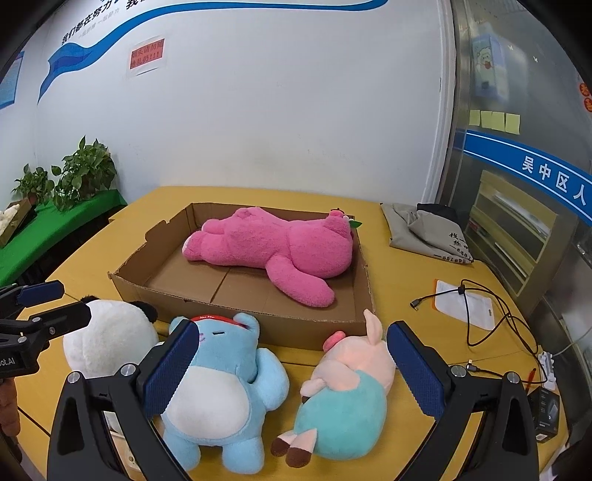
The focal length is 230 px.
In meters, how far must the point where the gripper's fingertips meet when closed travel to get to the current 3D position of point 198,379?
0.15

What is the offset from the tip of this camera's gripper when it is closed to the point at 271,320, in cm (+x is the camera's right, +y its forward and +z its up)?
(-3.0, 17.7, -5.1)

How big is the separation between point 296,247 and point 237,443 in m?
0.34

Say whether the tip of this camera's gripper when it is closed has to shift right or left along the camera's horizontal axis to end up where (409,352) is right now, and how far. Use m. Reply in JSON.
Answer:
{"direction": "right", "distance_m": 0.049}

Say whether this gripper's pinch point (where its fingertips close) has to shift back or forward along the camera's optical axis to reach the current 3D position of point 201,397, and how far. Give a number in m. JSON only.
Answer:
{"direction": "forward", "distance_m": 0.055}

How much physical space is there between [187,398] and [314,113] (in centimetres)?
96.8

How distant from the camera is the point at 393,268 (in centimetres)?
55.3

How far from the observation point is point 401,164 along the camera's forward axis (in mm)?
863

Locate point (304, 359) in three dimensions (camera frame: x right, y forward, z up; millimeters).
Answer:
(20, 333, -160)

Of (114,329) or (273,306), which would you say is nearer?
(114,329)

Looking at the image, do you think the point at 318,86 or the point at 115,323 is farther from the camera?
the point at 318,86

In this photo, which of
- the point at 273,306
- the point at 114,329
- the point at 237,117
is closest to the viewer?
the point at 114,329

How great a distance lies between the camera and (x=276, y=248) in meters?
0.44

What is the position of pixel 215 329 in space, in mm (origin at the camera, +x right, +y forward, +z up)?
(-92, 255, -87)

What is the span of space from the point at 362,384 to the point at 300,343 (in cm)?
14.2

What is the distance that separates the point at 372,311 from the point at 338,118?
0.80m

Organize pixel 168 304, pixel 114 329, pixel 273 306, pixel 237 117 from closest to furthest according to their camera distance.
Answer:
pixel 114 329
pixel 168 304
pixel 273 306
pixel 237 117

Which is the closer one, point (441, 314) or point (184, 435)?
point (184, 435)

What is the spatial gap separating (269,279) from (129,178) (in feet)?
3.75

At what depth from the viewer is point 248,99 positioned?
778 mm

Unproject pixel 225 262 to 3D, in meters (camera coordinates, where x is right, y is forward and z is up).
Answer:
(-0.141, 0.470, -0.013)

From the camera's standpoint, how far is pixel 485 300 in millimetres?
438

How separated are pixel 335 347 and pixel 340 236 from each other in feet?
0.74

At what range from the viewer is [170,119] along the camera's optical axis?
82.8 centimetres

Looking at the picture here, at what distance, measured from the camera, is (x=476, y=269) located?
1.862ft

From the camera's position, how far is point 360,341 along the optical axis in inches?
10.26

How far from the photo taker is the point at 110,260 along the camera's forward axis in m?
0.49
